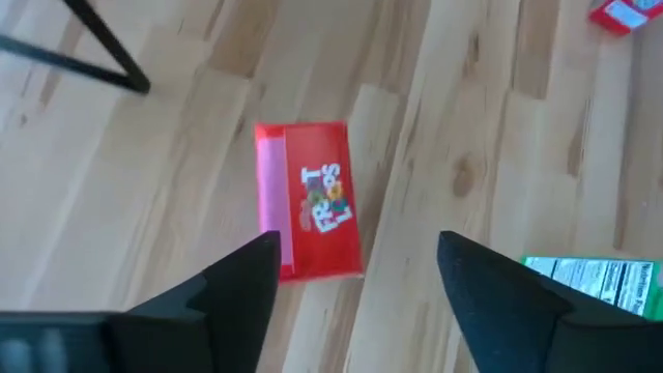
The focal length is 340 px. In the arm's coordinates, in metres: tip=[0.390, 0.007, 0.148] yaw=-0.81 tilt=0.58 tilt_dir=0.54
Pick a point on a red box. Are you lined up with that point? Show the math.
Red box: pixel (307, 208)
Where the gripper would land: (344, 251)
Offset right in the image ≈ -0.017 m
Offset up in the image ≈ 0.018 m
Image right, in the arm's axes = (cos(yaw), sin(yaw)) = (cos(-0.81), sin(-0.81)) = (0.689, -0.724)
Image up, in the arm's axes = (-sin(yaw), cos(yaw)) = (0.724, 0.689)
Move = offset right * image right + offset up * image up = -0.017 * (0.689, -0.724) + 0.018 * (0.724, 0.689) = (0.001, 0.025) m
Target = tip + move = (0.390, 0.007) + (0.001, 0.025) = (0.391, 0.032) m
Length of the move = sqrt(0.001^2 + 0.025^2) = 0.025 m
Lined up (within 0.02 m)? 0.025 >= 0.02, so no
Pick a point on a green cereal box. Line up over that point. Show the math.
Green cereal box: pixel (617, 280)
Where the gripper would land: (344, 251)
Offset right in the image ≈ 0.174 m
Offset up in the image ≈ -0.015 m
Image right, in the arm's axes = (cos(yaw), sin(yaw)) = (cos(-0.81), sin(-0.81)) = (0.689, -0.724)
Image up, in the arm's axes = (-sin(yaw), cos(yaw)) = (0.724, 0.689)
Move = offset right * image right + offset up * image up = 0.174 * (0.689, -0.724) + (-0.015) * (0.724, 0.689) = (0.109, -0.136) m
Target = tip + move = (0.390, 0.007) + (0.109, -0.136) = (0.499, -0.129) m
Length of the move = sqrt(0.109^2 + (-0.136)^2) = 0.174 m
Lined up before moving (within 0.02 m)? 0.174 >= 0.02, so no
